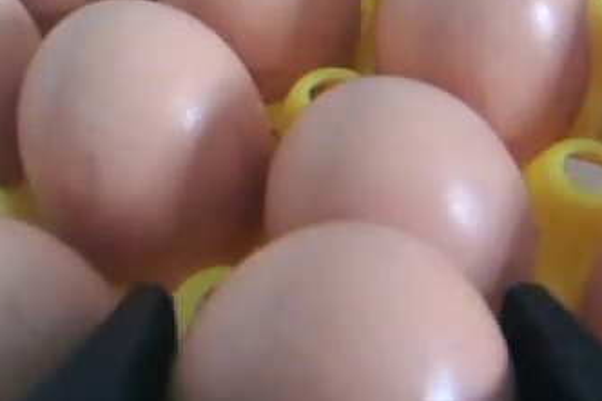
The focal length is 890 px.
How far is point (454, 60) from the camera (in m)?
0.150
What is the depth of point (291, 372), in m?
0.086
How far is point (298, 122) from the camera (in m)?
0.131
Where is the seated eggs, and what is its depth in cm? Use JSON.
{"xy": [390, 169], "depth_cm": 11.9}
